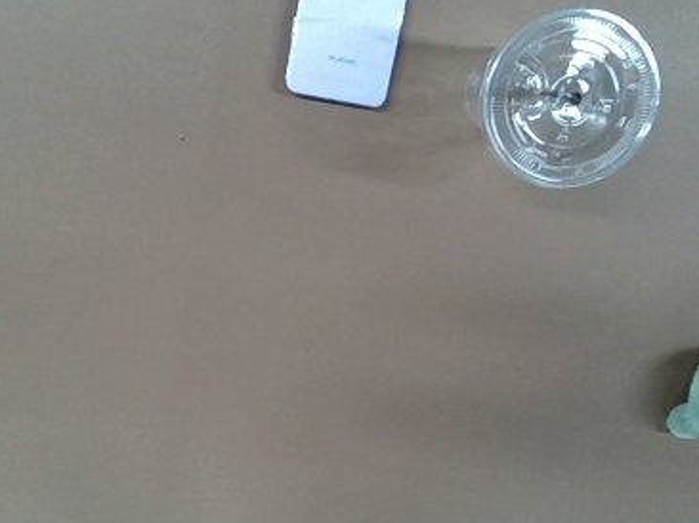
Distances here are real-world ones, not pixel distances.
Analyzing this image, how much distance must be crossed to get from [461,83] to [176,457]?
38.6 centimetres

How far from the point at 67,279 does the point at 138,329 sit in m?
0.069

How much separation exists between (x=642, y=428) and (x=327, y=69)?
0.401 m

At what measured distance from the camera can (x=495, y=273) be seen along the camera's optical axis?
0.602 m

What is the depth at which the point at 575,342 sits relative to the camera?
2.040 feet

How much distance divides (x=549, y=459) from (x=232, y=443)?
275mm

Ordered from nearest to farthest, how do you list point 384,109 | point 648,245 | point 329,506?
1. point 384,109
2. point 648,245
3. point 329,506

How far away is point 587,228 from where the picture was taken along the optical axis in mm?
598

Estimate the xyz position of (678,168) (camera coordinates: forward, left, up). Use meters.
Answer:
(0.591, -0.251, 0.070)

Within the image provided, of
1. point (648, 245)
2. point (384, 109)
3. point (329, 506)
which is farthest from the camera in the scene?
point (329, 506)

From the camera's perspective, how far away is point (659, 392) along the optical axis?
63.8 cm

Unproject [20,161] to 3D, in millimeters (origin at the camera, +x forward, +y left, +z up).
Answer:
(553, 254, 77)

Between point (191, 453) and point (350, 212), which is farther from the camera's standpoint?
point (191, 453)

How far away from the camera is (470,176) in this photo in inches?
22.90

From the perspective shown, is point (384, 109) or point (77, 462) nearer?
point (384, 109)

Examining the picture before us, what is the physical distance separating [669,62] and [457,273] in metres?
0.218

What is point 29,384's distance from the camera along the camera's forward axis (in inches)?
23.59

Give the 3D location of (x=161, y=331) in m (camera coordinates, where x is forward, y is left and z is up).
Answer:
(0.595, 0.155, -0.057)

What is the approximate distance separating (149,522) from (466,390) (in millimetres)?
304

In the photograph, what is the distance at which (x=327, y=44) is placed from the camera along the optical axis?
0.538 metres

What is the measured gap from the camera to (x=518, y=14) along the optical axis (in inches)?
21.85

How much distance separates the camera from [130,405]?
0.610 meters

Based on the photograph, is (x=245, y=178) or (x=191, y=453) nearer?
(x=245, y=178)
